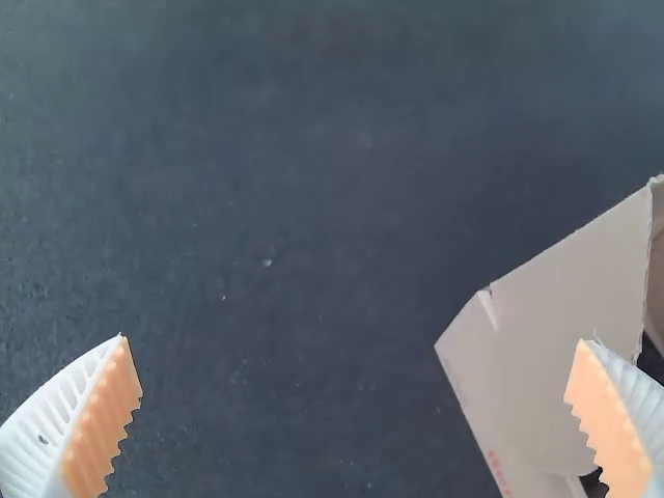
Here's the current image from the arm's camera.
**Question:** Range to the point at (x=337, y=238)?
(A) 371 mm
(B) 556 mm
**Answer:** (A)

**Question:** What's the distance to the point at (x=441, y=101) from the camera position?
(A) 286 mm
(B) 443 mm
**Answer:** (B)

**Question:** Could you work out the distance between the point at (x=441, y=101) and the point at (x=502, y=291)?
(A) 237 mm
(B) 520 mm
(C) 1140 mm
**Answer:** (A)

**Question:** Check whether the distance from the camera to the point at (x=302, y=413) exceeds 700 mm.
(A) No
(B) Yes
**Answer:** (A)

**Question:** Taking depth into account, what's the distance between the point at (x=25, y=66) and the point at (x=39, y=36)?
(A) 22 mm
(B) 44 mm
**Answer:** (B)

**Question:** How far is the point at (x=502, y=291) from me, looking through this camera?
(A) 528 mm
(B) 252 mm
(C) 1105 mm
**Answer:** (B)

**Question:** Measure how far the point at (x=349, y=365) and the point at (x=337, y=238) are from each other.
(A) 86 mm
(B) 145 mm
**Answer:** (A)

